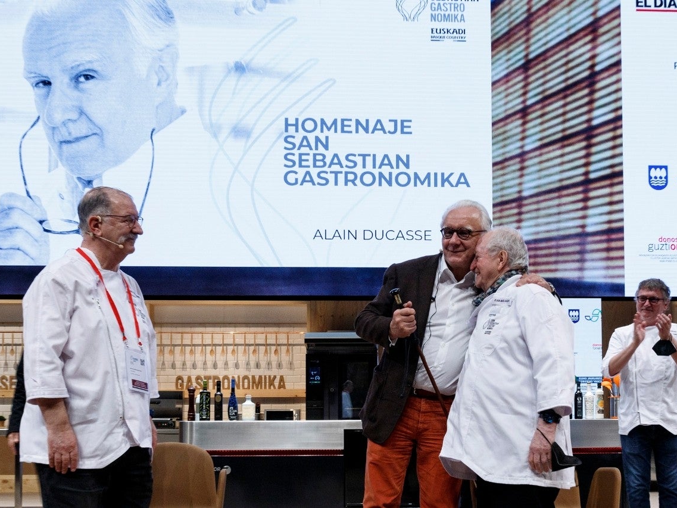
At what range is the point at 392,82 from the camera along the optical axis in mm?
6471

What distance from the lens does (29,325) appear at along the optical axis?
2342mm

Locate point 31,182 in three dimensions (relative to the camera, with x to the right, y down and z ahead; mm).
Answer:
(-2392, -558, 6227)

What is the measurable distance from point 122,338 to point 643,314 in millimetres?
2953

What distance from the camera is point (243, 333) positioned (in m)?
8.00

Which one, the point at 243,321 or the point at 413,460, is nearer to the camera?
the point at 413,460

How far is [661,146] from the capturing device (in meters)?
6.56

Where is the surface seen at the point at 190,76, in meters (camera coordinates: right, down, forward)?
(-1.19, -1.43, 6.40)

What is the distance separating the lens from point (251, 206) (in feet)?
20.8

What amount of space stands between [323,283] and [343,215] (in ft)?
1.86

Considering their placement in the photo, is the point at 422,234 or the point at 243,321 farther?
the point at 243,321

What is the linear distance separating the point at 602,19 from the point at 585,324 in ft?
8.62

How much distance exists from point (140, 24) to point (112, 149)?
104 cm

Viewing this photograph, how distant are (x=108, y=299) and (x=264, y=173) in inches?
155

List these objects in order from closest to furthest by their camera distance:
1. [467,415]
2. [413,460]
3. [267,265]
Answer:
[467,415] < [413,460] < [267,265]

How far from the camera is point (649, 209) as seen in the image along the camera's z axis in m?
6.49

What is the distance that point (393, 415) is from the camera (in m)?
2.81

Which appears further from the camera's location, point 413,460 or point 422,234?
point 422,234

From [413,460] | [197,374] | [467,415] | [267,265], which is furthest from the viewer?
[197,374]

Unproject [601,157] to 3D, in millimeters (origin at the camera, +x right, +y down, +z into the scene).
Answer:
(2178, -798, 6535)

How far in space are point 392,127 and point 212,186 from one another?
1523 millimetres

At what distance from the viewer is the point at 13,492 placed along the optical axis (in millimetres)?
7872

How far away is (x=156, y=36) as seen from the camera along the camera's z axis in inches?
252
